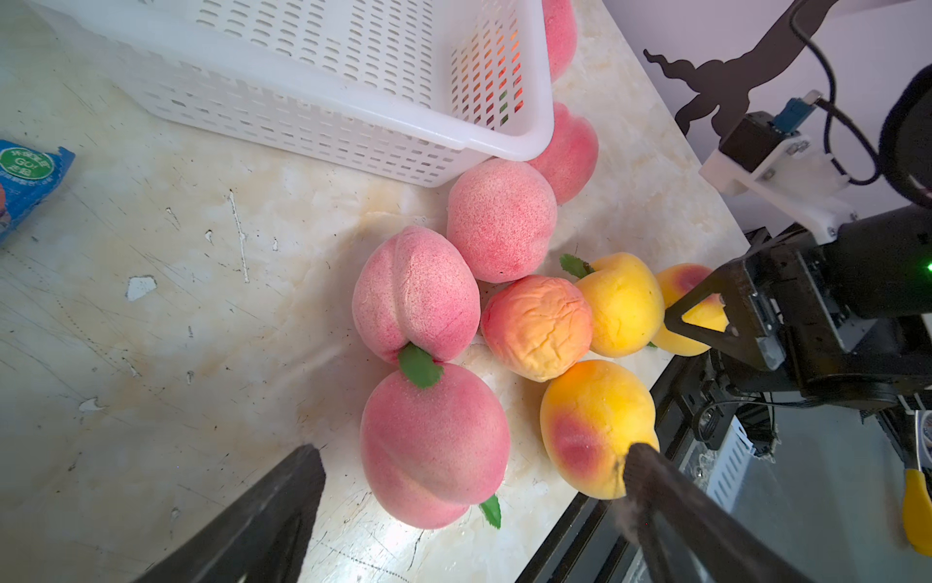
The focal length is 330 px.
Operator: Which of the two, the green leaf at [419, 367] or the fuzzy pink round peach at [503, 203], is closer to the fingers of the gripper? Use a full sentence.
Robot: Measured against the green leaf at [419, 367] and the fuzzy pink round peach at [503, 203], the gripper tips sit closer to the green leaf.
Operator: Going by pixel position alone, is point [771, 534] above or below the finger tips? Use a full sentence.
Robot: Point [771, 534] appears below the finger tips in the photo.
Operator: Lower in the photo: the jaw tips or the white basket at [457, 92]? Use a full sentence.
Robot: The jaw tips are lower in the photo.
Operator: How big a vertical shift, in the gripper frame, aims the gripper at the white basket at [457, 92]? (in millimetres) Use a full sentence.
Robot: Relative to where the jaws point in the wrist view, the white basket is 96 millimeters up.
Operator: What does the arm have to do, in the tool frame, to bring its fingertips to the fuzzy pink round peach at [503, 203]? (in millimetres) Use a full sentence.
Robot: Using the gripper's own axes, the move from the fingertips to the fuzzy pink round peach at [503, 203] is 21 millimeters to the right, 37 millimeters up and 138 millimeters forward.
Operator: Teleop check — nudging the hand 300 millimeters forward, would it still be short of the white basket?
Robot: No.
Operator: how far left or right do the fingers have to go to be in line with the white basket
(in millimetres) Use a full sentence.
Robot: The side offset from the fingertips to the white basket works out to 9 millimeters to the left.
